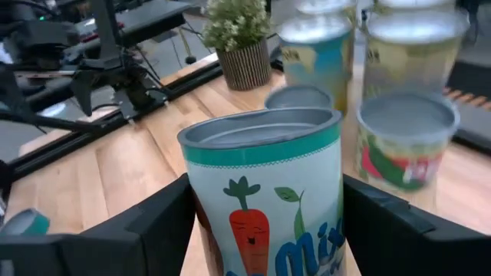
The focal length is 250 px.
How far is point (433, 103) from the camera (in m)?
0.191
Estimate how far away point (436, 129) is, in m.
0.176
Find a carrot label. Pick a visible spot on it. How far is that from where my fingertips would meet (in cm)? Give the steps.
Where the fingertips would meet: at (267, 181), depth: about 10.9 cm
Carrot label: at (264, 191), depth: about 7.2 cm
Forward = object depth - fingertip depth = 7.2 - 10.9 = -3.7 cm
Right of the fingertips: about -0.5 cm
Down from the fingertips: about -0.4 cm
Distance = sqrt(forward^2 + right^2 + down^2) = sqrt((-3.7)^2 + (-0.5)^2 + (-0.4)^2) = 3.8 cm
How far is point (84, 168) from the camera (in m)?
0.573
